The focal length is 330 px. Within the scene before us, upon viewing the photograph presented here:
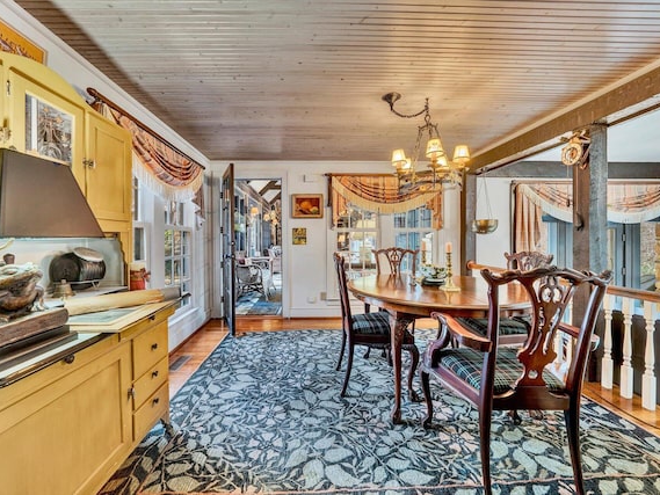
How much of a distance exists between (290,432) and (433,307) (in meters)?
1.16

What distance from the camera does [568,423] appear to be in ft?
4.96

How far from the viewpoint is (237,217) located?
7.33 m

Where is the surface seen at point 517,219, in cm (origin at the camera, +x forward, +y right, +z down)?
(478, 276, -41)

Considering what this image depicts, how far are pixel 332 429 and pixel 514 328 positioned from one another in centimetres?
155

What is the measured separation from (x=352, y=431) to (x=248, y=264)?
17.2 feet

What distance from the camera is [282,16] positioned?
5.50 feet

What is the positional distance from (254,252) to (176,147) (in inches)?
271

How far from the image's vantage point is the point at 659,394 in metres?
2.84

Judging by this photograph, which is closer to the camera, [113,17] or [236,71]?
[113,17]

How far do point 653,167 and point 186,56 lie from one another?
6323 mm

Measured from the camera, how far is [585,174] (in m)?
2.67

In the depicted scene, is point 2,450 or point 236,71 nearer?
point 2,450

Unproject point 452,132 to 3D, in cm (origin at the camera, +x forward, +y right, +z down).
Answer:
(354, 134, -125)

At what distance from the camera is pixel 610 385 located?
257cm

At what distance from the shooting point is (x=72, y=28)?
176 cm

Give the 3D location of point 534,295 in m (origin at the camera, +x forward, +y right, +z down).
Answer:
(1.36, 0.85, 0.20)

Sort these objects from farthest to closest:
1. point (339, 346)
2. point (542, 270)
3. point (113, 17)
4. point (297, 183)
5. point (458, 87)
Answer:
point (297, 183) > point (339, 346) > point (458, 87) > point (113, 17) > point (542, 270)

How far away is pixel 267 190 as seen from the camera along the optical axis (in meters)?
11.1

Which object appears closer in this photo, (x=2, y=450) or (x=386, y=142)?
(x=2, y=450)

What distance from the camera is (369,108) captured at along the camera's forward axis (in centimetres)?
288

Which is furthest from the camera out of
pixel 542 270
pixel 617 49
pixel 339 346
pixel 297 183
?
pixel 297 183

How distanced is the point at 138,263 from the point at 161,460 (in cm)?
116
